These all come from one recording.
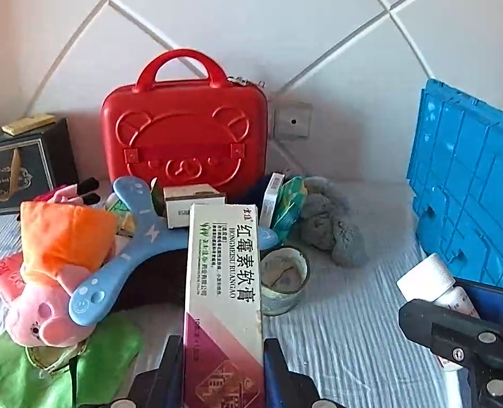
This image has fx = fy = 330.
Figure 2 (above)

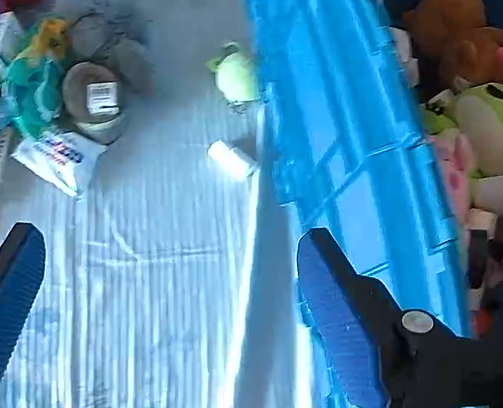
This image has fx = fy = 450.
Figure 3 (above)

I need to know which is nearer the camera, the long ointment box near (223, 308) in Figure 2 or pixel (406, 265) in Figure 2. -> The long ointment box near (223, 308) in Figure 2
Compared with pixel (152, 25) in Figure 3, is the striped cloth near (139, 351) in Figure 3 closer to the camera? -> Yes
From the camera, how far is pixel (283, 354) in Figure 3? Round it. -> 48 cm
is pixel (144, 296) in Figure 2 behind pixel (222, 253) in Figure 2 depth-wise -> Yes
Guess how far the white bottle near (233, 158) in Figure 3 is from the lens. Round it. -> 53 cm
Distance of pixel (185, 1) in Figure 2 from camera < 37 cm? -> No
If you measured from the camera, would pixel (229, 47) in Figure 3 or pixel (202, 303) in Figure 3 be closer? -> Pixel (202, 303) in Figure 3
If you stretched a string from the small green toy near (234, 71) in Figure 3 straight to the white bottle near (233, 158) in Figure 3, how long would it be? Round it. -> 11 cm
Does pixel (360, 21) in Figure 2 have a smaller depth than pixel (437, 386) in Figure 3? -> No
